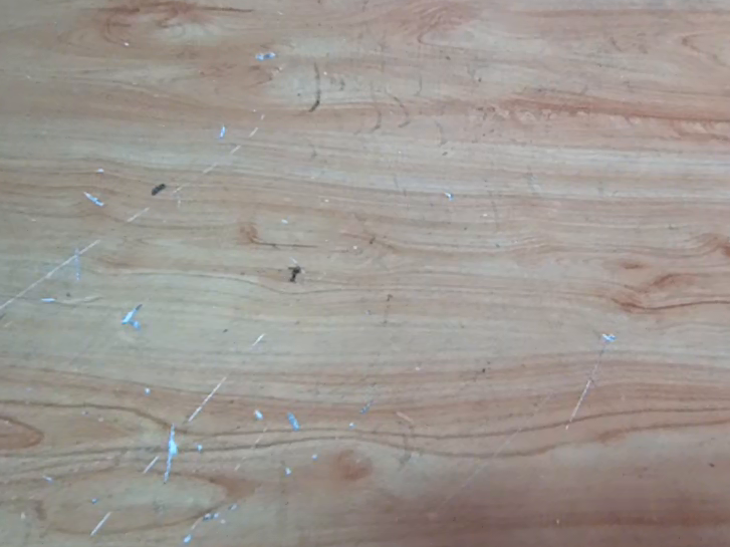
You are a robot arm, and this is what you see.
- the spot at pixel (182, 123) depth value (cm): 26.5
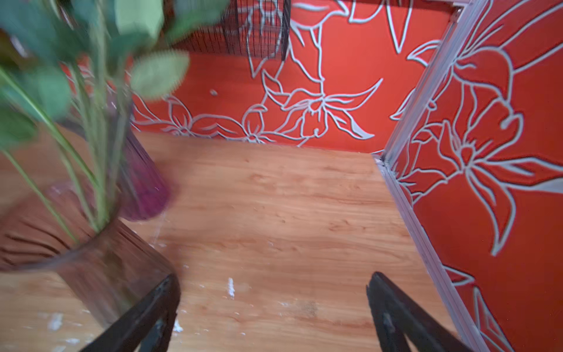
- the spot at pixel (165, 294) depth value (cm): 8.3
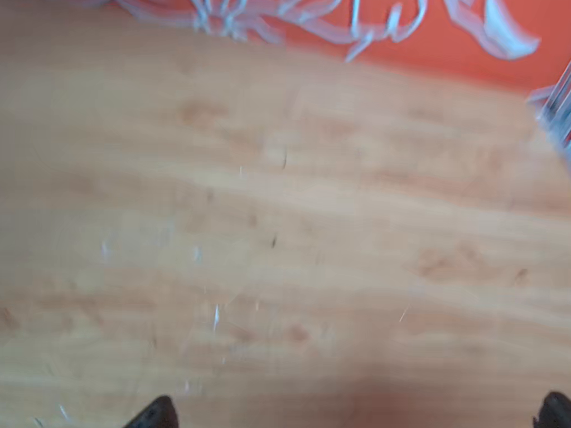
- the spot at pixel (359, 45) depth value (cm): 45.4
